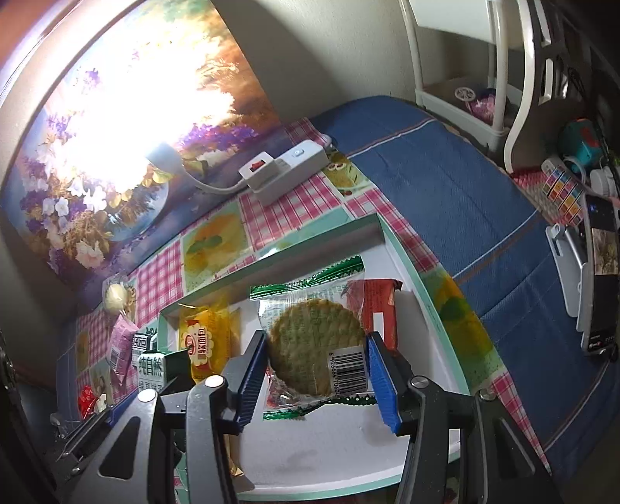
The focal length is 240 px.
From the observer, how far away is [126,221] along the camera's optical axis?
1.021ft

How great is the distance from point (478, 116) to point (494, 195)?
0.979 ft

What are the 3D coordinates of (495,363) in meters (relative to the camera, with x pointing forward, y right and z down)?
(0.154, 0.161, 0.080)

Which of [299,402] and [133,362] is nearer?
[299,402]

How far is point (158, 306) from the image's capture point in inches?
12.04

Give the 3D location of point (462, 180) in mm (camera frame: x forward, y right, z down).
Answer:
(241, 186, -116)

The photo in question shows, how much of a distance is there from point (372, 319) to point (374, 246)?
0.086 meters

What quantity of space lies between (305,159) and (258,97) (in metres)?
0.120

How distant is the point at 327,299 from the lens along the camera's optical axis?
0.118m

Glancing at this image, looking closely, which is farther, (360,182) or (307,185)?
(307,185)

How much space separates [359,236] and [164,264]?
12.45 inches

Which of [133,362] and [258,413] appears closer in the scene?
[258,413]

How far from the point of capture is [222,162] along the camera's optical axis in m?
0.312

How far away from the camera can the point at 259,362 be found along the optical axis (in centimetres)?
9.9

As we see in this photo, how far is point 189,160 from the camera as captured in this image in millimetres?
293

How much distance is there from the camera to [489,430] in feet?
0.150

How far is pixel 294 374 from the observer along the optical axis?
0.108 metres

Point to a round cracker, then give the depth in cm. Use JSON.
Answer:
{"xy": [313, 348], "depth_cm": 11.0}

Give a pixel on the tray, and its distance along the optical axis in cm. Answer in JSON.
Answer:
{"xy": [426, 309], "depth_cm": 18.5}
